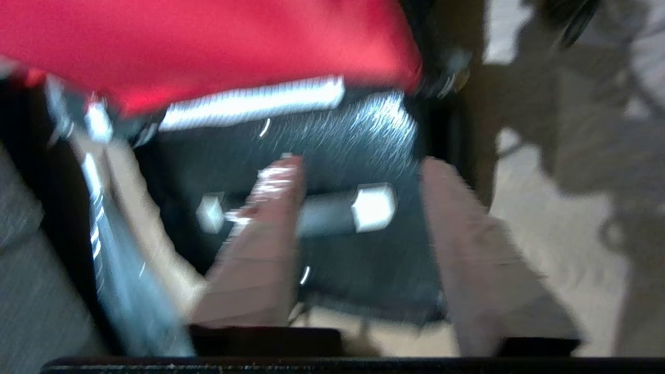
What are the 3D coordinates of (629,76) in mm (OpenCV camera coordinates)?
(275, -106, 310)

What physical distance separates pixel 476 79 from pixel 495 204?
0.479 ft

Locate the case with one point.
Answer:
(364, 259)

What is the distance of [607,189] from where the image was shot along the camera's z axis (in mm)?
349

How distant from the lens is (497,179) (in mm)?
386

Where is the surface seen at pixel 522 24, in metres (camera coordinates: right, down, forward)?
(0.184, -0.161, 0.325)

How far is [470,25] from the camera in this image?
33.9cm

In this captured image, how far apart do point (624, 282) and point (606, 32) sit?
269 millimetres

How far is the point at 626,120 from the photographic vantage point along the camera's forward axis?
0.323 meters

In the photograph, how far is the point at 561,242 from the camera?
384mm

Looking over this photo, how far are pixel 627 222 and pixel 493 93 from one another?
0.197 meters

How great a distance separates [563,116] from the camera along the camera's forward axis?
0.340 meters

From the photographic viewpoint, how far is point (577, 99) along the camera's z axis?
331 mm

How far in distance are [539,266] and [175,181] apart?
42.5 centimetres

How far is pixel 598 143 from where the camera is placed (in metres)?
0.338
